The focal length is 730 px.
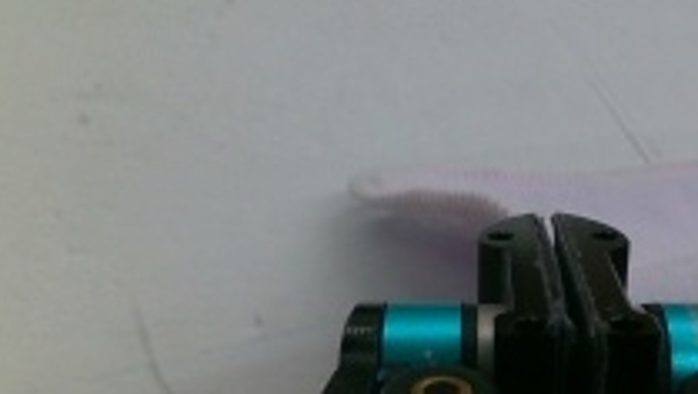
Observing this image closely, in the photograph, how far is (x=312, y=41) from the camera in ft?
0.737

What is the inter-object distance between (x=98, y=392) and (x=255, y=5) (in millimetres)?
130

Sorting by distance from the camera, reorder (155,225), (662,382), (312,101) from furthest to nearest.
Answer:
(312,101), (155,225), (662,382)

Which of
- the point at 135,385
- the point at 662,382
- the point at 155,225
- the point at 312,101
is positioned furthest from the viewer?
the point at 312,101

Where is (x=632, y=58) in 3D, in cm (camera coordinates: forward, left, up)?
(24.3, -9.9, 4.9)

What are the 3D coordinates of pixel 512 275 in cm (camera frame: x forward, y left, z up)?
(9.1, -2.1, -1.0)

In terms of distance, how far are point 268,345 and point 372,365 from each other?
76 mm

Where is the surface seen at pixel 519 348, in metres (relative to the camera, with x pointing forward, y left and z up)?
(0.080, -0.019, -0.017)

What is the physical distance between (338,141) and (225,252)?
0.046 meters

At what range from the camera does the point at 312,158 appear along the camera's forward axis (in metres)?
0.194

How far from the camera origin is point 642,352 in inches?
2.96

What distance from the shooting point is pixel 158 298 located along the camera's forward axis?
163 mm

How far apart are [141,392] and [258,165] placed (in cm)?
6.5

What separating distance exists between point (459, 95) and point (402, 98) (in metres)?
0.018

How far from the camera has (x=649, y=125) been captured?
0.220 meters

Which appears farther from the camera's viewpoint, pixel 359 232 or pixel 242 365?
pixel 359 232

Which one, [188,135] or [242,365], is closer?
[242,365]

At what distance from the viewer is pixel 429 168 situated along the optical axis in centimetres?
19.5

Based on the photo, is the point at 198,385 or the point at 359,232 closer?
the point at 198,385

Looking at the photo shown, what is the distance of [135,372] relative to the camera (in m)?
0.151

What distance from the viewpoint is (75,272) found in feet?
0.540

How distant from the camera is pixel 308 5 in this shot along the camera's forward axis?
0.776 feet

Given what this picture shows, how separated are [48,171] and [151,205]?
0.025 metres
